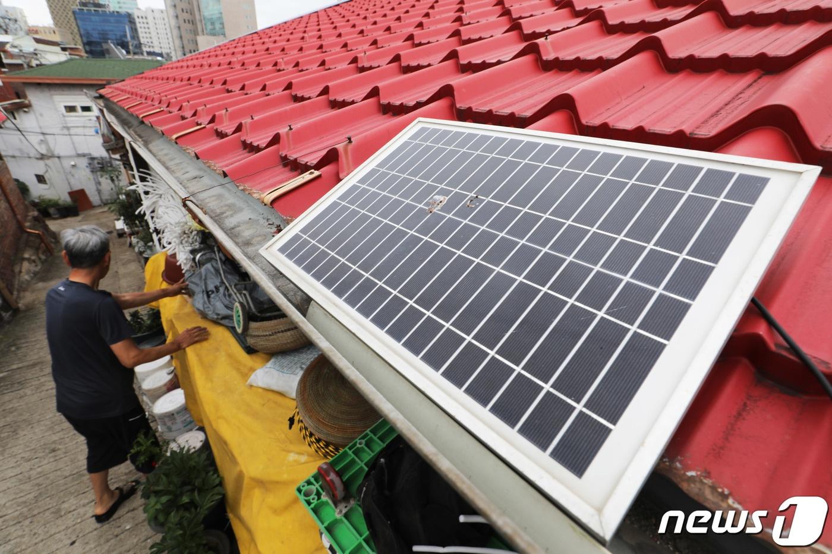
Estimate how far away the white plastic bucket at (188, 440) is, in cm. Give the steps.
Opposite edges: (173, 447), (206, 436)
True size ~ 36.3 cm
Size in the image = sqrt((206 - 173)**2 + (447 - 436)**2) = 35 px
Focal length ~ 390 px
Distance from the camera = focal length * true size / size in the image = 390 * 36.3 / 35 = 404.5 cm
